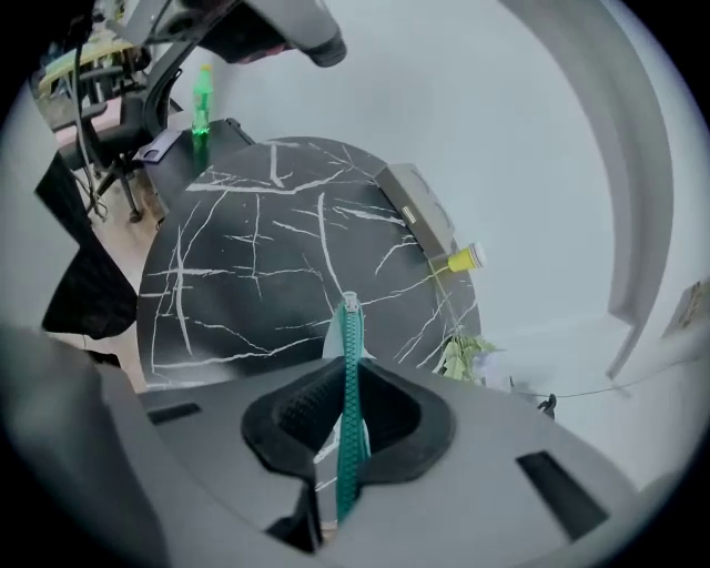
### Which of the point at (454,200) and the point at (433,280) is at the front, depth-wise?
the point at (433,280)

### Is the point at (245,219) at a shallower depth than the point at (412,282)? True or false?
true

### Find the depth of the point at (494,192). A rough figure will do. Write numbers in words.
thirty-nine centimetres

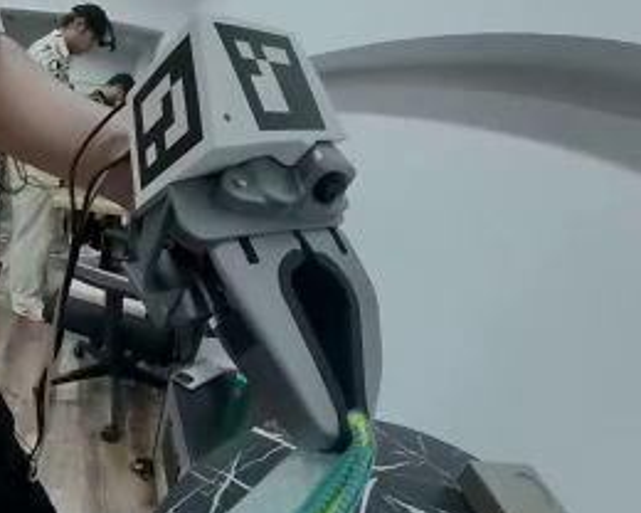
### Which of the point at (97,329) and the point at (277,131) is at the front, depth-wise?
the point at (277,131)

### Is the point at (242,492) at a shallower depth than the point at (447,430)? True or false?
true

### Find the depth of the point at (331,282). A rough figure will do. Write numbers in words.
twenty centimetres

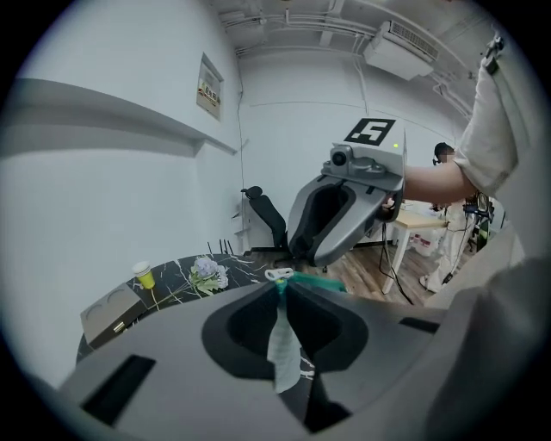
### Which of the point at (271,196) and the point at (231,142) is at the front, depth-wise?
the point at (231,142)

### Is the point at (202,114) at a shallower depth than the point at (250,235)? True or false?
true

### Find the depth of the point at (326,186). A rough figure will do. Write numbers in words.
fifteen centimetres

